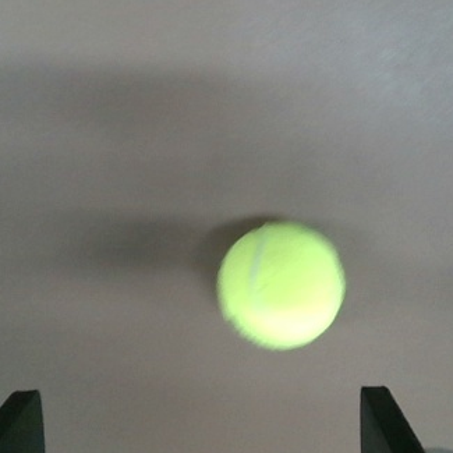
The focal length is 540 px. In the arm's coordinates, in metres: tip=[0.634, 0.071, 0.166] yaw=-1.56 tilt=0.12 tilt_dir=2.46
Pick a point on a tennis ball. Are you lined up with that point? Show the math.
Tennis ball: at (282, 279)
Going straight down, the gripper lands at: (232, 268)
Error right in the image ~ 0.025 m
Error up in the image ~ -0.002 m
Image right, in the arm's axes = (cos(yaw), sin(yaw)) = (cos(-1.56), sin(-1.56)) = (0.011, -1.000)
Image up, in the arm's axes = (-sin(yaw), cos(yaw)) = (1.000, 0.011)
Move = error right * image right + error up * image up = 0.025 * (0.011, -1.000) + (-0.002) * (1.000, 0.011) = (-0.002, -0.025) m
Goal = tip + move = (0.634, 0.071) + (-0.002, -0.025) = (0.632, 0.046) m
Distance to move = sqrt((-0.002)**2 + (-0.025)**2) = 0.025 m
Lined up (within 0.02 m)? 0.025 >= 0.02, so no
